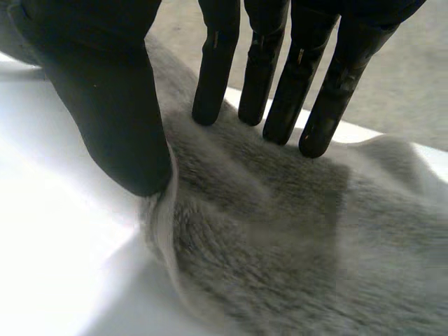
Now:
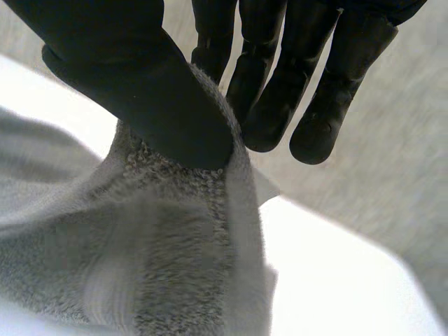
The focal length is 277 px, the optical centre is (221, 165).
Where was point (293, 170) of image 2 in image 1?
[424, 109]
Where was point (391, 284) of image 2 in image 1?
out of view
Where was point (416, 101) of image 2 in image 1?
out of view
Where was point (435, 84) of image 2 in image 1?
out of view
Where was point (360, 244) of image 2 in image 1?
out of view
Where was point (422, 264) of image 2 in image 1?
out of view
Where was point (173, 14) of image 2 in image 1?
out of view
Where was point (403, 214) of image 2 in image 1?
out of view
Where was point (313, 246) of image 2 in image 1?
out of view
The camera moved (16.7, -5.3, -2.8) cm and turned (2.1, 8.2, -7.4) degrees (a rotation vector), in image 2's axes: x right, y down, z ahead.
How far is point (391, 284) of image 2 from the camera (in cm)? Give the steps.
In image 1: out of view, so can't triangulate
Depth ≈ 49.3 cm
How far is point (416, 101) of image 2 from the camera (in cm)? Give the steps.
In image 1: out of view, so can't triangulate
Depth ≈ 52.2 cm
